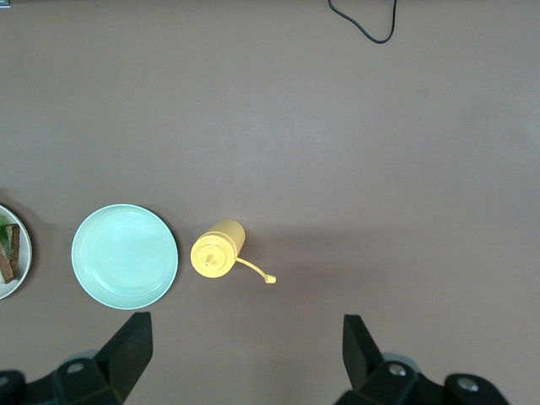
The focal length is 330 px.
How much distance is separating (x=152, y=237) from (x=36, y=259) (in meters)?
0.24

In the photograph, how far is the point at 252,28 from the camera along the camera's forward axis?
0.59 meters

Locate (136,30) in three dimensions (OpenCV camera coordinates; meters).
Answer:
(-0.248, -0.317, 0.591)

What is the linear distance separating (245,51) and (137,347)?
56.9cm

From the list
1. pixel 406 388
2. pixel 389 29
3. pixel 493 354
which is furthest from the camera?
pixel 493 354

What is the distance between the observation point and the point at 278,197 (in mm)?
612

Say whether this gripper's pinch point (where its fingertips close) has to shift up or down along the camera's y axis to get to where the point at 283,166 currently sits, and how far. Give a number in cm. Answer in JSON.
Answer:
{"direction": "up", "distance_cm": 12.9}

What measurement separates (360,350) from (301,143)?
20.24 inches

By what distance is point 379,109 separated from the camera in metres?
0.60

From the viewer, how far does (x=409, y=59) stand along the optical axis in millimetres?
591

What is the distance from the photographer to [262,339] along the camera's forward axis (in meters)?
0.64

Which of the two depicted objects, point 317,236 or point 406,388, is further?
point 317,236

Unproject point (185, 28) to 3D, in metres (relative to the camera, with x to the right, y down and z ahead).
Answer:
(-0.158, -0.320, 0.590)

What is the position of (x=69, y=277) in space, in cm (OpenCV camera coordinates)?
(-39.4, 14.2, 63.0)

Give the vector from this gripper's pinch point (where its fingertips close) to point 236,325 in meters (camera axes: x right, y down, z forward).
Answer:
(-0.058, 0.176, 0.470)

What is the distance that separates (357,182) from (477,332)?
0.38 metres

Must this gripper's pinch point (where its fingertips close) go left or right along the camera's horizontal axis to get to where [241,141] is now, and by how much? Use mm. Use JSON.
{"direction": "left", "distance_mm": 45}

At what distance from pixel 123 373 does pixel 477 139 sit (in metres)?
0.68

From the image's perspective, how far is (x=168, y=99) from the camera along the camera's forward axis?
0.60 metres

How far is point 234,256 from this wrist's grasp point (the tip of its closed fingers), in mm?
301

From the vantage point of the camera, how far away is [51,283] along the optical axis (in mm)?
631

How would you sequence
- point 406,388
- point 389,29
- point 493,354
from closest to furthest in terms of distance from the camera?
point 406,388 < point 389,29 < point 493,354

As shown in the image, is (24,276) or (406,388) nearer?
(406,388)

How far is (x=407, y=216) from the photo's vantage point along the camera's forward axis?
2.012 feet

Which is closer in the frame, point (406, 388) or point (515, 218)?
point (406, 388)

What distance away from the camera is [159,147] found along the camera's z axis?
1.994 feet

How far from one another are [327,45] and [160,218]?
44.4 centimetres
